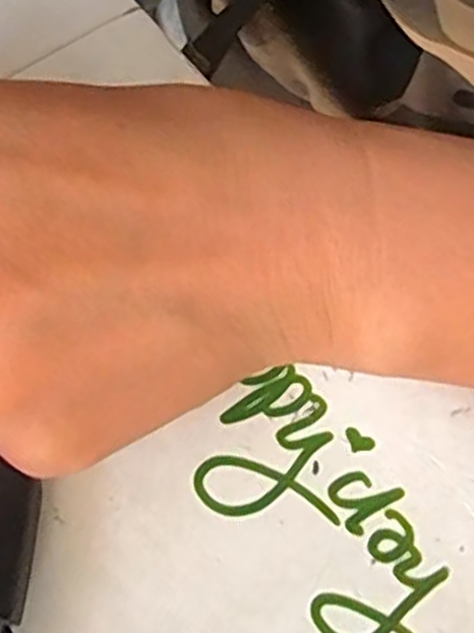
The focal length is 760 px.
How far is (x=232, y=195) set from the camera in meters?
0.13

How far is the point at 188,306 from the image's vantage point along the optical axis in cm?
12.8

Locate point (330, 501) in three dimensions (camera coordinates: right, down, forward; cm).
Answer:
(1.9, 3.7, 15.9)

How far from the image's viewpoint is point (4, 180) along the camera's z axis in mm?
111

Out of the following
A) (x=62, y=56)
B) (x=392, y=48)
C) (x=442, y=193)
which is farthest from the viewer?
(x=392, y=48)

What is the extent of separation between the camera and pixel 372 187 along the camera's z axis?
136mm

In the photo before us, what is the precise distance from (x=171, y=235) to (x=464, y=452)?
3.16 inches

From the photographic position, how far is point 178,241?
0.12 m

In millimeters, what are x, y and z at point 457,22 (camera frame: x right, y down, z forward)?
(53, -70, 176)

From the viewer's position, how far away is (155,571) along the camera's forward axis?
152 mm

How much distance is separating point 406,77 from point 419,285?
0.14 meters

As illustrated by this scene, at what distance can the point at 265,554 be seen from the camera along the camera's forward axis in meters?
0.15

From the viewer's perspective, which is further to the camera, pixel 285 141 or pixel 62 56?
pixel 62 56

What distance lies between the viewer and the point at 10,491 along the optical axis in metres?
0.14

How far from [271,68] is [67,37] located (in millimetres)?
98

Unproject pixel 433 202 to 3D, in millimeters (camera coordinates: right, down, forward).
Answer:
(36, -21, 138)

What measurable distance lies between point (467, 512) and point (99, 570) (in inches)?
2.89

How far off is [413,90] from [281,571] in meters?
0.17

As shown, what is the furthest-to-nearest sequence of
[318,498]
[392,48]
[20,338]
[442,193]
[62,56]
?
[392,48]
[62,56]
[318,498]
[442,193]
[20,338]

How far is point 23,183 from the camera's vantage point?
0.368 feet

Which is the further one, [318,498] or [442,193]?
[318,498]

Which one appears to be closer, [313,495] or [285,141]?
[285,141]
